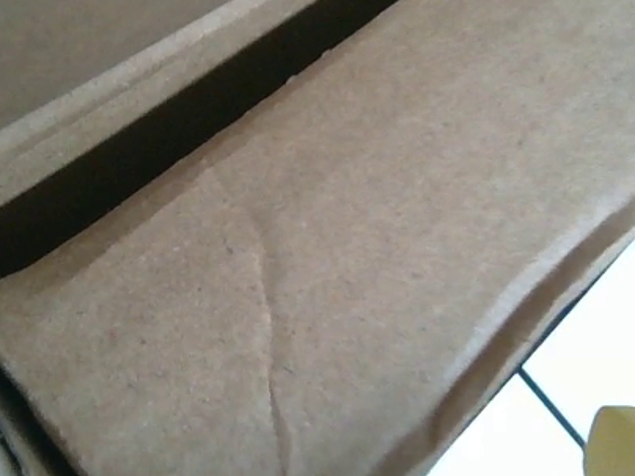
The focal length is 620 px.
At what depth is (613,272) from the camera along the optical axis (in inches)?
11.52

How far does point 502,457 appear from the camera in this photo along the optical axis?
0.819 feet

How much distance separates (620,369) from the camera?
27.8 centimetres

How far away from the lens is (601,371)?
27.5 cm

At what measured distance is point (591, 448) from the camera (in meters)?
0.098

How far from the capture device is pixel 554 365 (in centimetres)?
26.9

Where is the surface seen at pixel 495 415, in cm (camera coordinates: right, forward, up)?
(7.0, 25.4, -7.0)

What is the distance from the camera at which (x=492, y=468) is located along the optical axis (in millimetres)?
247

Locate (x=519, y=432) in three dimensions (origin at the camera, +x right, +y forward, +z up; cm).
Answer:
(8.0, 25.5, -7.7)

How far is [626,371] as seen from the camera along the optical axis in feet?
0.914

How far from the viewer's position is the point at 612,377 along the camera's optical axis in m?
0.275
